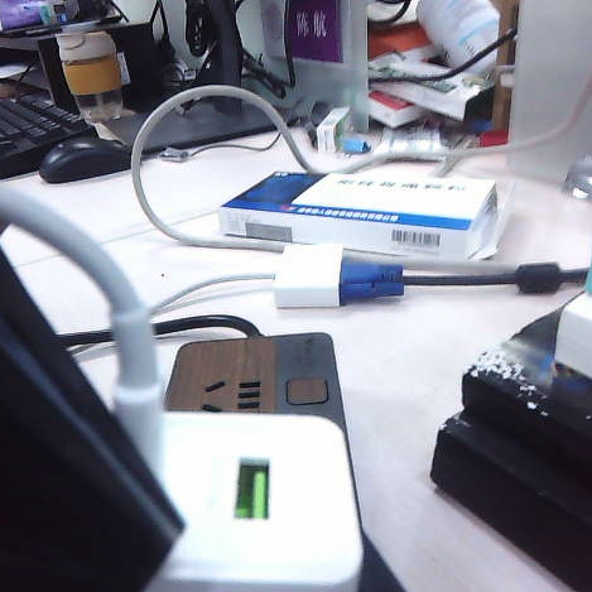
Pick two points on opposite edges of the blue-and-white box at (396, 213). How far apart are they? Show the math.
Actual size ≈ 19.8 cm
Edge pixels: (231, 200), (496, 221)
Size in pixels = √((496 − 231)² + (221 − 200)²) = 266 px
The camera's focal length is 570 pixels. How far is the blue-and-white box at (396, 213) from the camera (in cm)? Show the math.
Depth = focal length × actual size / size in pixels = 570 × 19.8 / 266 = 42.4 cm
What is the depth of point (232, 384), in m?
0.233
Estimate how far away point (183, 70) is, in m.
1.157
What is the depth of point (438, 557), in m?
0.193
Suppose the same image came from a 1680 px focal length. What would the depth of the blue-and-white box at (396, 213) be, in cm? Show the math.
Depth = focal length × actual size / size in pixels = 1680 × 19.8 / 266 = 125.1 cm
